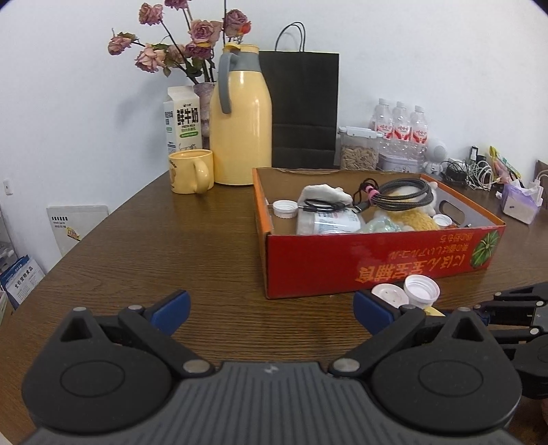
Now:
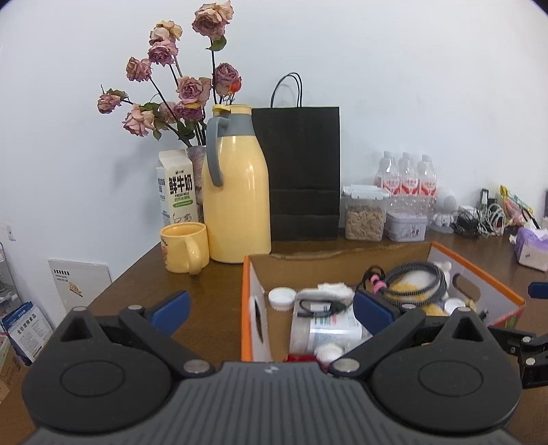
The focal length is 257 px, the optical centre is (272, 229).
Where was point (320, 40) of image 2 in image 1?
out of view
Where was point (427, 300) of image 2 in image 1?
[414, 203]
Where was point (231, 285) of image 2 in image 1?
[237, 201]
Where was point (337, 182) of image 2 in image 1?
[334, 121]
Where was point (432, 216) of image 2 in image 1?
[422, 163]
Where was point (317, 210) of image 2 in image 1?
[315, 144]
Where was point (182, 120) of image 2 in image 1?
[189, 60]
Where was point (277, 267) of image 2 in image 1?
[282, 179]
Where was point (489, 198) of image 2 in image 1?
[478, 154]
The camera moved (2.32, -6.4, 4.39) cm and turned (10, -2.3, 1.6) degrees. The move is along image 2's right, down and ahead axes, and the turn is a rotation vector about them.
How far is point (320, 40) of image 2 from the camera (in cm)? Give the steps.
Match in image 1: out of view, so can't triangulate
Depth ≈ 57.8 cm
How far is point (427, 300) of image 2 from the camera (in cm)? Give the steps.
Match in image 1: (414, 203)
Lens distortion: too large to triangulate
Depth ≈ 22.7 cm
